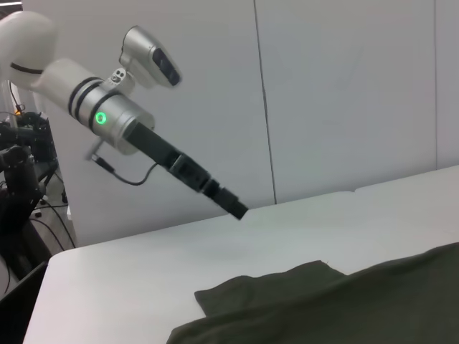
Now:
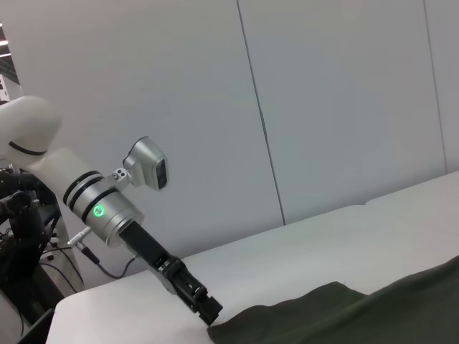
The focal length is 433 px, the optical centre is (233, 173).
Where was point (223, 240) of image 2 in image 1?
[215, 212]
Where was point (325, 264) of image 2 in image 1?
[311, 243]
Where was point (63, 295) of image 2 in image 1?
[50, 251]
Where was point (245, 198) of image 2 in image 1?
[240, 174]
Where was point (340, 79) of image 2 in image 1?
[344, 67]
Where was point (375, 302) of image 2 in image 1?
[354, 281]
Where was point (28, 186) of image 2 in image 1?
[25, 141]
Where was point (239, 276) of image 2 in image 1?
[228, 248]
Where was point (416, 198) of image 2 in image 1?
[404, 190]
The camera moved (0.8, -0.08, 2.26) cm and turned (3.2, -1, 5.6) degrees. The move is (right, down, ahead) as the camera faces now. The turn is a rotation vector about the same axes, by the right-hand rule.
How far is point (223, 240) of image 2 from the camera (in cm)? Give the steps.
In image 1: (215, 212)
Lens distortion: small
Without the rotation = (215, 212) rotated by (-3.2, 1, -5.6) degrees = (228, 238)
Parallax in x = 228 - 223 = 5 px, too small to triangulate
Estimated depth ~ 85.6 cm
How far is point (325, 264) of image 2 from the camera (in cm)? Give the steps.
In image 1: (311, 243)
Lens distortion: small
Without the rotation = (311, 243) rotated by (-3.2, 1, -5.6) degrees = (327, 260)
Parallax in y = 260 - 264 = -4 px, too small to triangulate
Estimated depth ~ 65.4 cm
